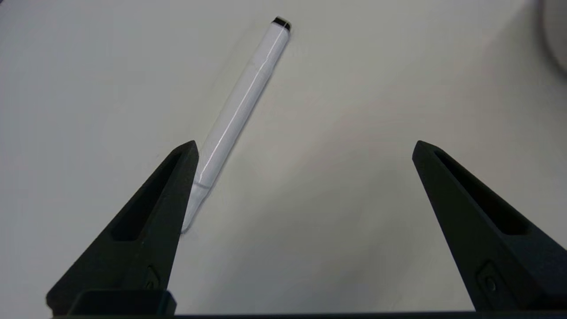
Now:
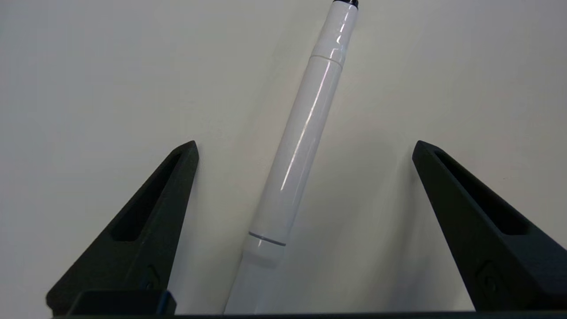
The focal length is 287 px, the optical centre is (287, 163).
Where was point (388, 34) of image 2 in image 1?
[323, 49]
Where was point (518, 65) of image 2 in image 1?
[417, 87]
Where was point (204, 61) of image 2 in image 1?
[186, 54]
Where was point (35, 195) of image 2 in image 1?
[72, 130]
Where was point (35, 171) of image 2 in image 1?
[72, 115]
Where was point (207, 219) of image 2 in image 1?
hidden
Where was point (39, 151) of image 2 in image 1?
[75, 102]
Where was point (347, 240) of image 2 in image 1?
[259, 192]
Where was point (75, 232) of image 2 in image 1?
[94, 158]
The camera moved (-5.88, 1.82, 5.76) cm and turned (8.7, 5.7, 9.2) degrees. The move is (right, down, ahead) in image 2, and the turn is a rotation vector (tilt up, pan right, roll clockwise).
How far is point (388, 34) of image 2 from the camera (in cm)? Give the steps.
Same point in image 1: (323, 49)
Lens distortion: small
Without the rotation = (323, 49) rotated by (-8.7, -5.7, -9.2) degrees = (279, 95)
Shift in x = 279 - 388 = -109 px
Pixels from centre = 279 - 287 = -8 px
Depth = (focal length · move right - pixels from centre · move ahead) / shift = (287 · (-5.88) - (-8) · 5.76) / (-109) = (-1687.56 - (-46.08)) / (-109) = -1641.48 / (-109) = 15.1 cm
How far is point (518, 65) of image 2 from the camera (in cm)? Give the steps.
Same point in image 1: (417, 87)
Lens distortion: small
Without the rotation = (417, 87) rotated by (-8.7, -5.7, -9.2) degrees = (371, 118)
Shift in x = 371 - 518 = -147 px
Pixels from centre = 371 - 287 = 84 px
Depth = (focal length · move right - pixels from centre · move ahead) / shift = (287 · (-5.88) - 84 · 5.76) / (-147) = (-1687.56 - 483.84) / (-147) = -2171.4 / (-147) = 14.8 cm
